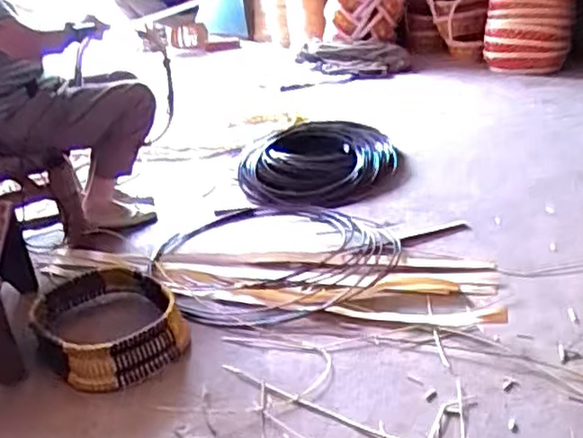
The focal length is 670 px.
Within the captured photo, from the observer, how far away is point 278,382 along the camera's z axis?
1.393 metres

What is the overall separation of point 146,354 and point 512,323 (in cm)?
79.4

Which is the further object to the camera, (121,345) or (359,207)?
(359,207)

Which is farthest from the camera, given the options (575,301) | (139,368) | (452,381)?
(575,301)

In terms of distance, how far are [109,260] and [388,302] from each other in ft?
2.739

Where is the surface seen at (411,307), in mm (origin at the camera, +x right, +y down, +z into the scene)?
(286, 211, 1593)

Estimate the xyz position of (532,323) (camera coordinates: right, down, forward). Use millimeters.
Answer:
(524, 228, 1442)

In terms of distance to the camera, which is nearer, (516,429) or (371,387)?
(516,429)

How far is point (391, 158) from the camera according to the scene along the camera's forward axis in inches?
92.36

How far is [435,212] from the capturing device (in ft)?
6.623

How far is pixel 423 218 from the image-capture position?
2008 mm

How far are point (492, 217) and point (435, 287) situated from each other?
0.381 m

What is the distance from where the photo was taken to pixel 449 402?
124.6 cm

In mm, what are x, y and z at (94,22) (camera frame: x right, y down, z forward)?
(-613, -608, 2122)

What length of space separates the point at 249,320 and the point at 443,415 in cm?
55.8

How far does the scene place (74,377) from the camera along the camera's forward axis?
1.467m

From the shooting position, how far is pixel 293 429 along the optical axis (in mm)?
1251

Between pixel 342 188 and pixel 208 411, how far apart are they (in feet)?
3.707

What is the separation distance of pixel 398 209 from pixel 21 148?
44.44 inches

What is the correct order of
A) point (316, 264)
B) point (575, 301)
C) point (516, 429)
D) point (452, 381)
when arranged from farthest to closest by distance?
point (316, 264), point (575, 301), point (452, 381), point (516, 429)

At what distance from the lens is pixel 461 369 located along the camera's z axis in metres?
1.361

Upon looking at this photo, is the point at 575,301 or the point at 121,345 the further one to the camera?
the point at 575,301

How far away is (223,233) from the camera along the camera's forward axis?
2052 mm
